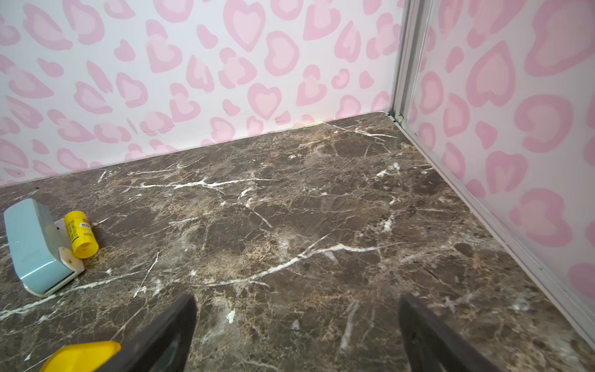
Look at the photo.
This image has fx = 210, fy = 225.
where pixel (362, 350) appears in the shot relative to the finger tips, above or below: below
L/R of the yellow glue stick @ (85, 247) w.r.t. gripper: left
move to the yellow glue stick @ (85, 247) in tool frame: left by 29.6 cm, down by 11.3 cm, forward by 16.0 cm
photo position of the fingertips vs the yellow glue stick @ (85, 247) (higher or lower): lower
